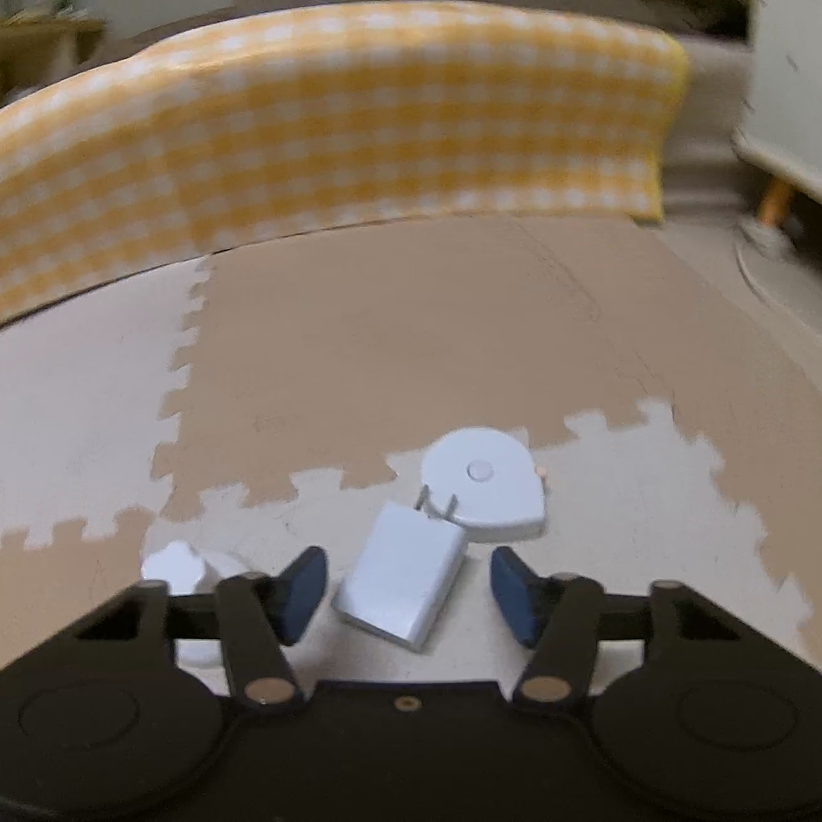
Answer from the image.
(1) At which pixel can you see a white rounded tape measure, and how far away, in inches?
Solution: (484, 481), 7.7 in
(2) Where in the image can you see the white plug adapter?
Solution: (403, 583)
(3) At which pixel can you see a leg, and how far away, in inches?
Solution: (774, 203), 15.7 in
